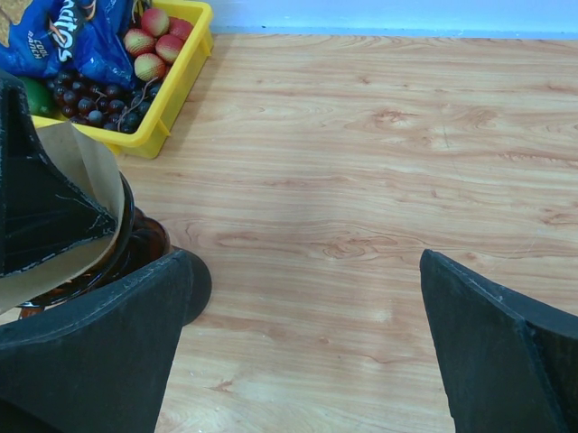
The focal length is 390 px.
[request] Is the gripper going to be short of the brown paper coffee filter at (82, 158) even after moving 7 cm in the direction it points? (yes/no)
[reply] Yes
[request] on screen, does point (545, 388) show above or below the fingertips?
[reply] Below
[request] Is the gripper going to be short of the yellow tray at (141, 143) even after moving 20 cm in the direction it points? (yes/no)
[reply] Yes
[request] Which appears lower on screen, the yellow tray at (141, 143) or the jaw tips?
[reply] The jaw tips
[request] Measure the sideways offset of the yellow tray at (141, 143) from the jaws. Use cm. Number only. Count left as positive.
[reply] 19.3
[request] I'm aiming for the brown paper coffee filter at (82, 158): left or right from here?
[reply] left
